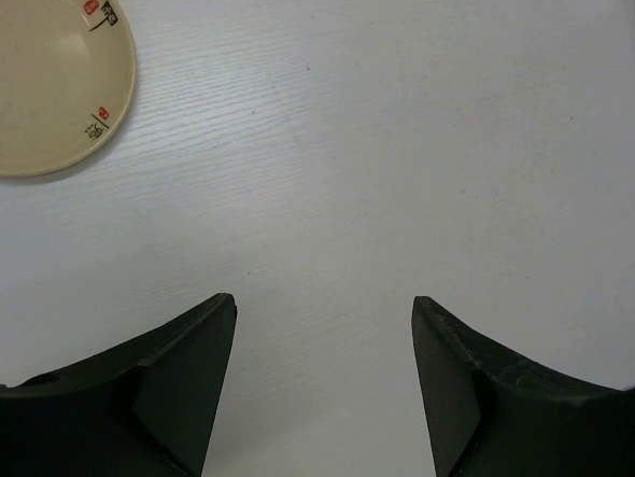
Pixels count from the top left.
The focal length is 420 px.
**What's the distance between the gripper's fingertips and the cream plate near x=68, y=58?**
The gap is 25.9 centimeters.

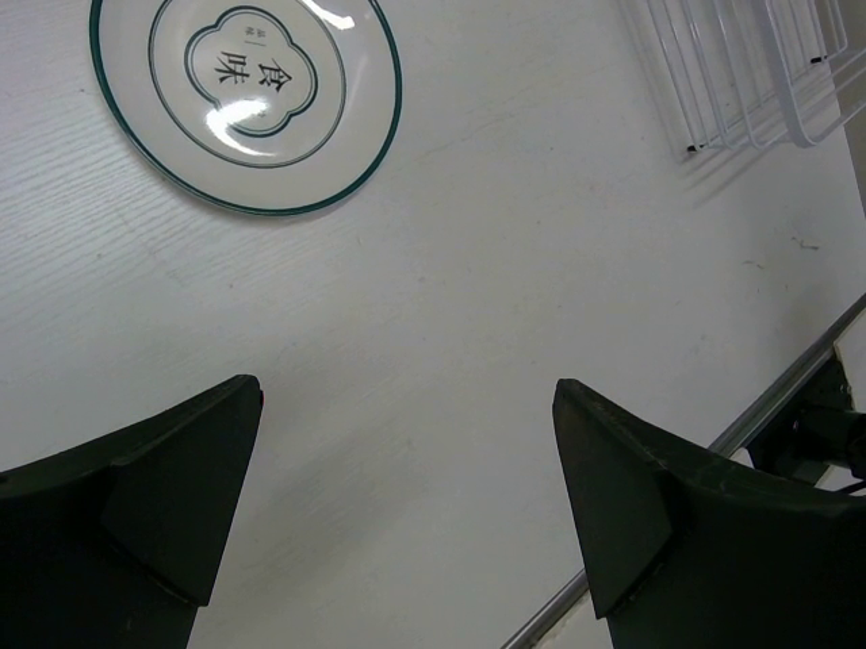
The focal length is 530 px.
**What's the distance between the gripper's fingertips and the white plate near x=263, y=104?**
The gap is 26.0 centimeters.

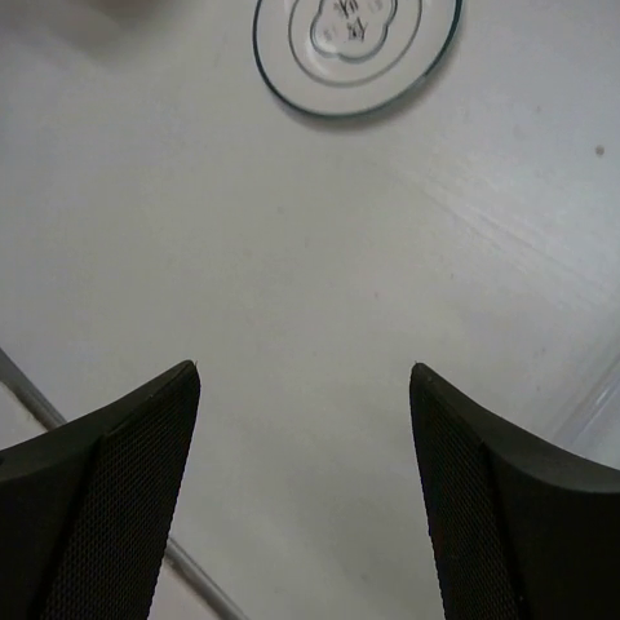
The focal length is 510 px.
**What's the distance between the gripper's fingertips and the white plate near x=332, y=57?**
The gap is 37.4 centimeters.

